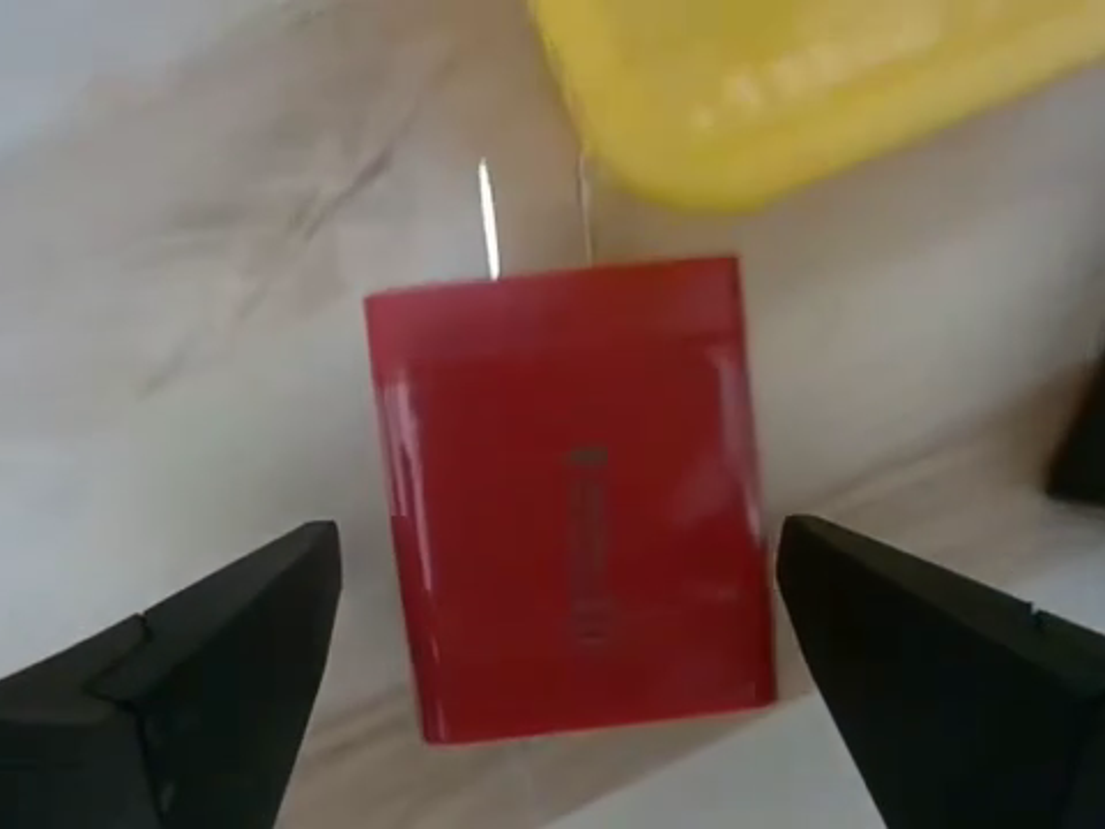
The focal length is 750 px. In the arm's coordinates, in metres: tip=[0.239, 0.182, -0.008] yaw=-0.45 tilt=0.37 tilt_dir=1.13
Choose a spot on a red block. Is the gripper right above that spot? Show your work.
Red block: at (567, 496)
Spot straight below the gripper: (571, 550)
Error right in the picture ≈ -0.003 m
Error up in the picture ≈ 0.010 m
Picture right, in the arm's axes = (cos(yaw), sin(yaw)) = (cos(-0.45), sin(-0.45)) = (0.900, -0.435)
Picture up, in the arm's axes = (-sin(yaw), cos(yaw)) = (0.435, 0.900)
Move = error right * picture right + error up * picture up = -0.003 * (0.900, -0.435) + 0.010 * (0.435, 0.900) = (0.002, 0.010) m
Target = tip + move = (0.239, 0.182) + (0.002, 0.010) = (0.241, 0.192) m
Distance to move = sqrt(0.002^2 + 0.010^2) = 0.010 m
Lined up (within 0.02 m)? 0.010 < 0.02, so yes
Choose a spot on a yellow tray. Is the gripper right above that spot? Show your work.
Yellow tray: at (841, 84)
Spot straight below the gripper: (571, 550)
Error right in the picture ≈ 0.018 m
Error up in the picture ≈ 0.045 m
Picture right, in the arm's axes = (cos(yaw), sin(yaw)) = (cos(-0.45), sin(-0.45)) = (0.900, -0.435)
Picture up, in the arm's axes = (-sin(yaw), cos(yaw)) = (0.435, 0.900)
Move = error right * picture right + error up * picture up = 0.018 * (0.900, -0.435) + 0.045 * (0.435, 0.900) = (0.036, 0.033) m
Target = tip + move = (0.239, 0.182) + (0.036, 0.033) = (0.275, 0.215) m
Distance to move = sqrt(0.036^2 + 0.033^2) = 0.049 m
Lined up (within 0.02 m)? 0.049 >= 0.02, so no
